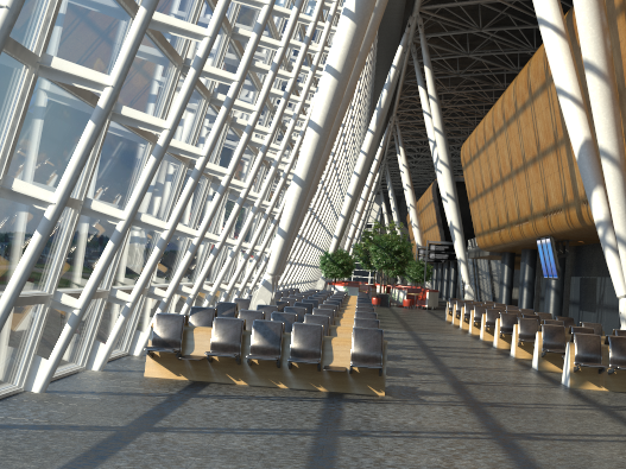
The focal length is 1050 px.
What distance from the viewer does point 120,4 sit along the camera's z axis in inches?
436

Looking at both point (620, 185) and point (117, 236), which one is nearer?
point (117, 236)

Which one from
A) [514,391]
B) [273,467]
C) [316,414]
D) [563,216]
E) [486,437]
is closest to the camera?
[273,467]

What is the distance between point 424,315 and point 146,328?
92.1 feet

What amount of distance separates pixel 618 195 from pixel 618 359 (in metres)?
5.07

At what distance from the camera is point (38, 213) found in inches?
415

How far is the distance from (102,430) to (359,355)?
17.0 feet

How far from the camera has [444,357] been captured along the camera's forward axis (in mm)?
21470

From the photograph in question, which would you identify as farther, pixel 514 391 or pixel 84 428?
pixel 514 391

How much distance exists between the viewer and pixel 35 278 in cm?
1109

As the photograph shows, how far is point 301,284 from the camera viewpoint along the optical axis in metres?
57.4

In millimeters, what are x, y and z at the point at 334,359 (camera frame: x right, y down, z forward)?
(282, 1681, 14092)

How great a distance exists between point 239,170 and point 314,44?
19.6 feet

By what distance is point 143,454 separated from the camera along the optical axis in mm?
8441

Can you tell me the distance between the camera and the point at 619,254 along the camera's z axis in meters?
22.6

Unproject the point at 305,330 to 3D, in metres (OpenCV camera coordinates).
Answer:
(-0.10, 1.30, 14.13)

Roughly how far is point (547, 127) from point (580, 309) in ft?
27.3

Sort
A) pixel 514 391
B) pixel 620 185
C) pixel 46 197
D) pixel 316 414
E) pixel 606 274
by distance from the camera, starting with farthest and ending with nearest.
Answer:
pixel 606 274
pixel 620 185
pixel 514 391
pixel 316 414
pixel 46 197

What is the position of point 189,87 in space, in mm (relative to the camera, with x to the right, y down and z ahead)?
(-1382, -1639, 11672)

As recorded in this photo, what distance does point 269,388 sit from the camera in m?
13.7

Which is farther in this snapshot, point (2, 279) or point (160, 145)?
point (160, 145)

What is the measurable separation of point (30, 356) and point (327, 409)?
347 centimetres

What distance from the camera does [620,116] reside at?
21004 mm
